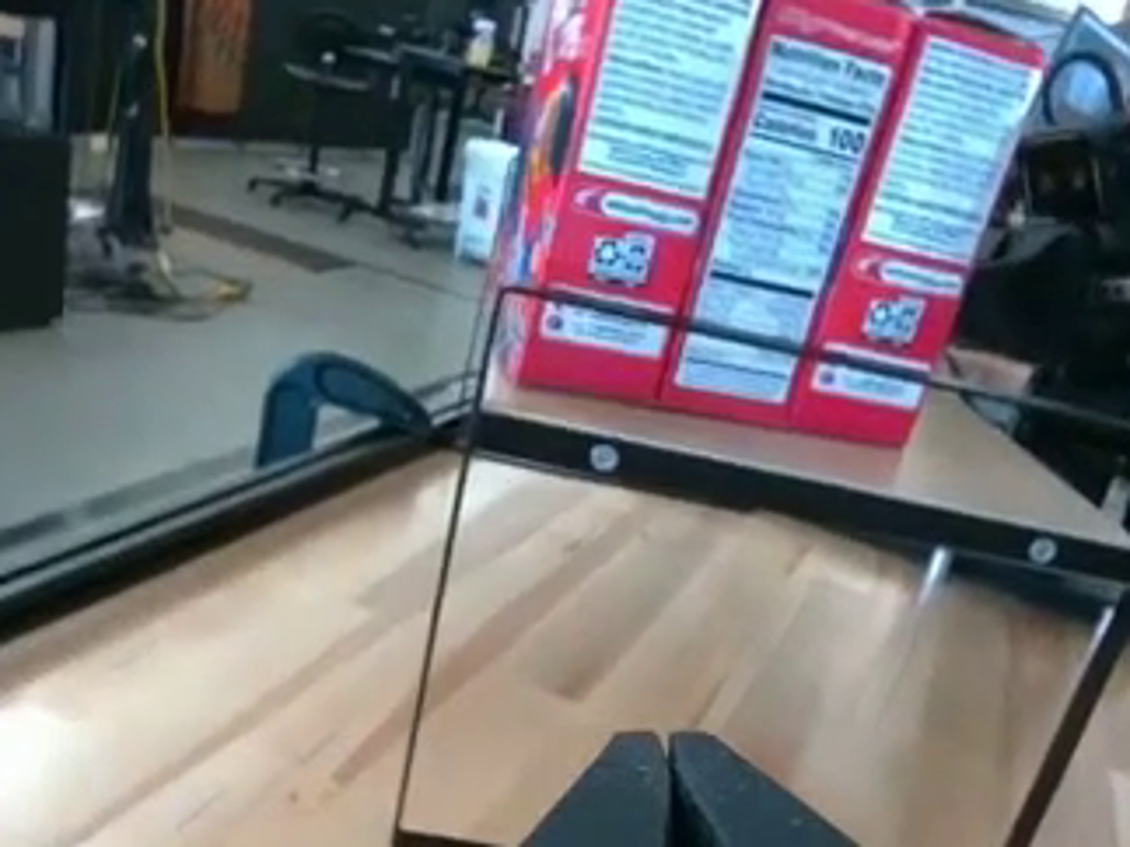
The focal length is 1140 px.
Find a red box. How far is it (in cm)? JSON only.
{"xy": [974, 75], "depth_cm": 31.2}
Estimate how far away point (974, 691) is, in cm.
57.3
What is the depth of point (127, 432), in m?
2.839
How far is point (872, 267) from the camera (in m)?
0.330
